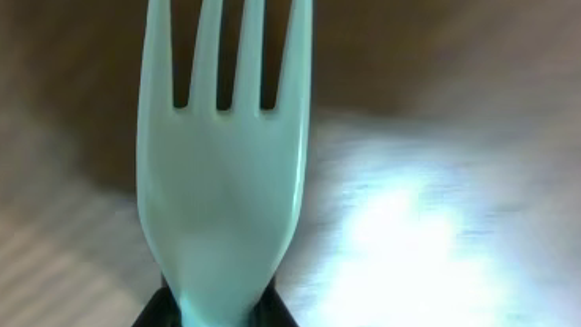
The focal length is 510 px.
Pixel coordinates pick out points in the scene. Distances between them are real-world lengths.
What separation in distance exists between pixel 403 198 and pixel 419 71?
0.021 meters

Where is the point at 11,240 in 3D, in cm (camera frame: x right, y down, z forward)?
(-5.1, 1.4, 8.8)

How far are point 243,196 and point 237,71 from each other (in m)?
0.020

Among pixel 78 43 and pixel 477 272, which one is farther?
pixel 477 272

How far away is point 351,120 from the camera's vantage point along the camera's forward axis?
0.250 feet

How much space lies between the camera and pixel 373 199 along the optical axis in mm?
83

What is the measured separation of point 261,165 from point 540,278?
5.0cm

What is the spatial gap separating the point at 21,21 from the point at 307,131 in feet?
0.146

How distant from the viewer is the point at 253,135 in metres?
0.075

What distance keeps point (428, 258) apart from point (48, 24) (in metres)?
0.070

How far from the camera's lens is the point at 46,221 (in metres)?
0.085

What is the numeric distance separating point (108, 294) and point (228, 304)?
0.026 metres

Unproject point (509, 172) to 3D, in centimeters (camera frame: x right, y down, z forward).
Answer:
(3.2, 0.1, 8.1)

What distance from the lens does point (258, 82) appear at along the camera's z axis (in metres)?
0.072

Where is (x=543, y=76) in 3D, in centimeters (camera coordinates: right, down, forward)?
(3.3, -1.2, 7.3)

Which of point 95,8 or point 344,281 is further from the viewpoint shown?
point 344,281

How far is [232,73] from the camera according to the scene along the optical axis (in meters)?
0.071

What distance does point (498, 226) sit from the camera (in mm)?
86

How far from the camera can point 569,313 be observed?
0.094 metres

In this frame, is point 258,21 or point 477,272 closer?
point 258,21

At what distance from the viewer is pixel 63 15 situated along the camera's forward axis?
68 mm
